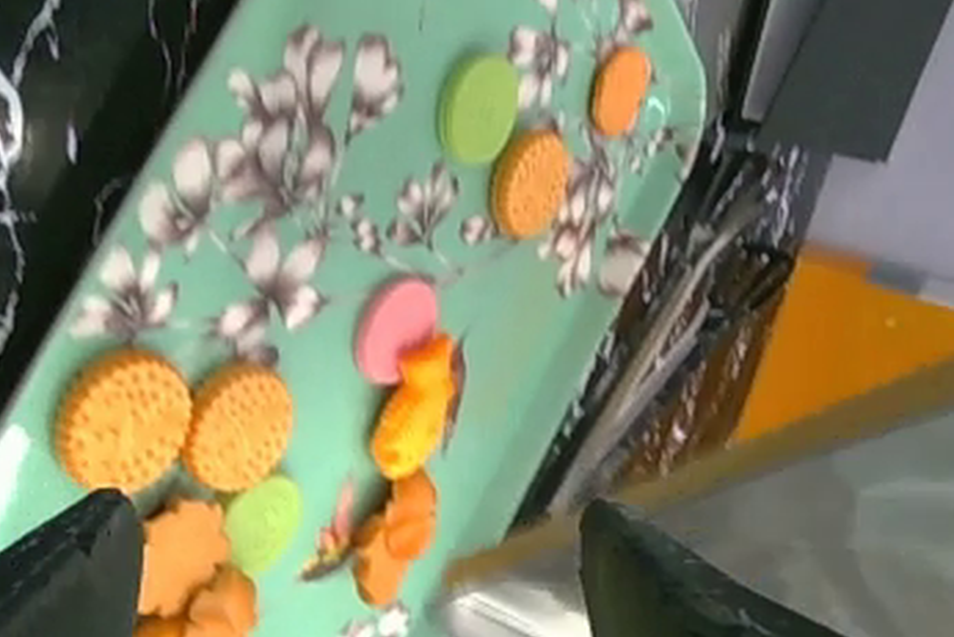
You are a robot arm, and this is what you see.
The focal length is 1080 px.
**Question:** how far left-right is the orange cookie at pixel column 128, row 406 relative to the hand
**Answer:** 7.8 centimetres to the left

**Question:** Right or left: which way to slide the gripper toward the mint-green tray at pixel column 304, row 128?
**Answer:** left

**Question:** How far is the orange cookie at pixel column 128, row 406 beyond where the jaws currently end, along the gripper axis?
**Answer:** about 12.7 centimetres

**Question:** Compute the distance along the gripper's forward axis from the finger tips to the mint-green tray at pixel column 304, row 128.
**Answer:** about 22.1 centimetres

